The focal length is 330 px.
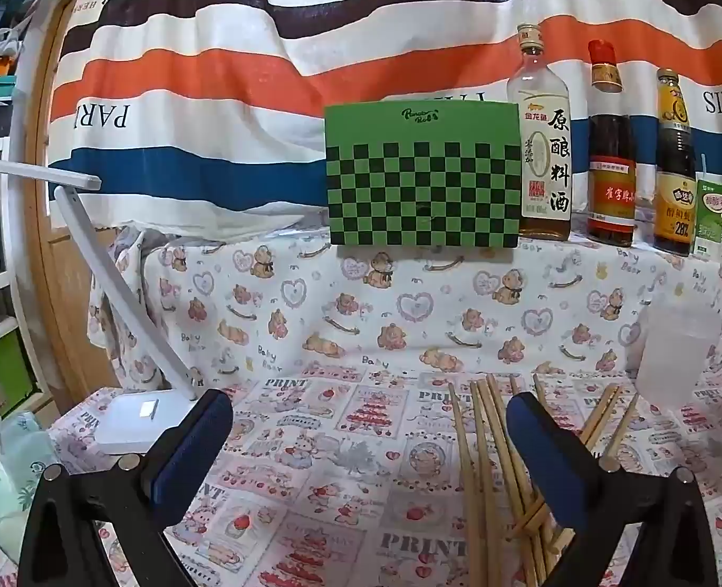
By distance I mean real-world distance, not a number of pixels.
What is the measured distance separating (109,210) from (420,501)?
0.494 meters

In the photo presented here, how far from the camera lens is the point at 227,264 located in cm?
35.4

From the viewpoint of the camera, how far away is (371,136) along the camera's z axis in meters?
0.255

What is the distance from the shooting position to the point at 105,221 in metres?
0.343

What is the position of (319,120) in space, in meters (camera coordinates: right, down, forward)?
(-0.047, -0.193, 0.324)

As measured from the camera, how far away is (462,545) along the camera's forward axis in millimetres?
141

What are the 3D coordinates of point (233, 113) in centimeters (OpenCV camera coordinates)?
(-14.0, -19.6, 29.5)

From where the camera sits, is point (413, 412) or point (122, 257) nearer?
point (413, 412)

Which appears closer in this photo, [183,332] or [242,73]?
[242,73]

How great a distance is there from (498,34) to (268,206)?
38.2 cm

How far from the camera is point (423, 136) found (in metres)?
0.246

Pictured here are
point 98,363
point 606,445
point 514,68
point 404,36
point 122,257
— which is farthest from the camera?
point 98,363

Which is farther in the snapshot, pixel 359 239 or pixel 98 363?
pixel 98 363

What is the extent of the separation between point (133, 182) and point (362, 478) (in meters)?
0.435

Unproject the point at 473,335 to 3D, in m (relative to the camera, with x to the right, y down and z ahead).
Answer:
(0.115, 0.043, 0.318)

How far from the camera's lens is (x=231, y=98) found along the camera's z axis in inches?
11.33

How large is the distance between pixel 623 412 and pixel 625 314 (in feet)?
0.368

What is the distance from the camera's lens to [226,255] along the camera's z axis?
0.351m

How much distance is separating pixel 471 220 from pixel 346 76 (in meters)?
0.214

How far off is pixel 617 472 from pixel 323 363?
1.087ft

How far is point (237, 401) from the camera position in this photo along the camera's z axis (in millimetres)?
317

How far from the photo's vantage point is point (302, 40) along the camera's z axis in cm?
29.8

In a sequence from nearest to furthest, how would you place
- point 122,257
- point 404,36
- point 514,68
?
point 404,36
point 514,68
point 122,257
